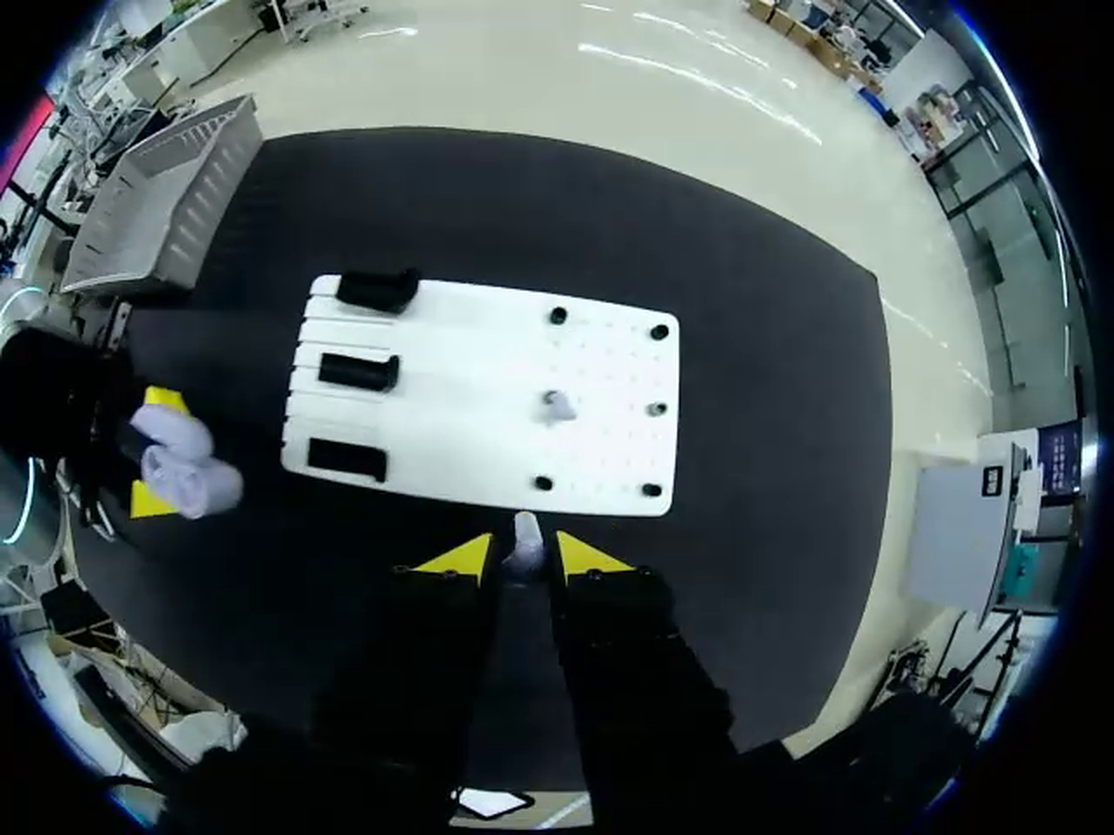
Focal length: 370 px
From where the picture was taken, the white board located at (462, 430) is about 250 mm away.
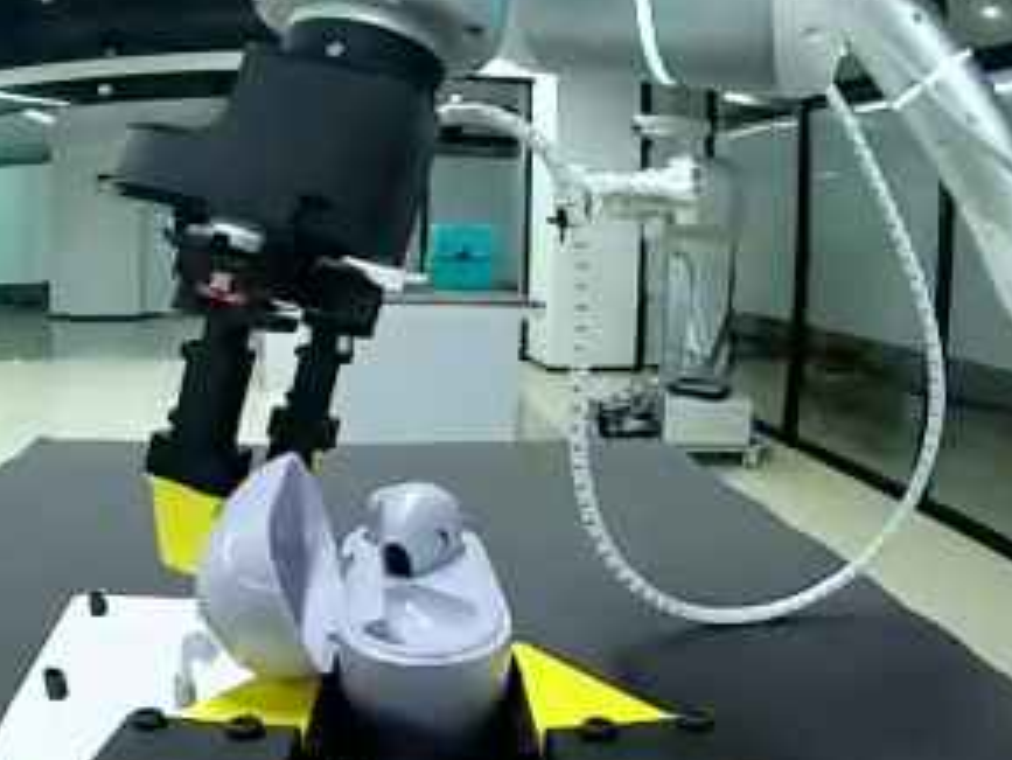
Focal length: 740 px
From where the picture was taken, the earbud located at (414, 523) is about 116 mm away.
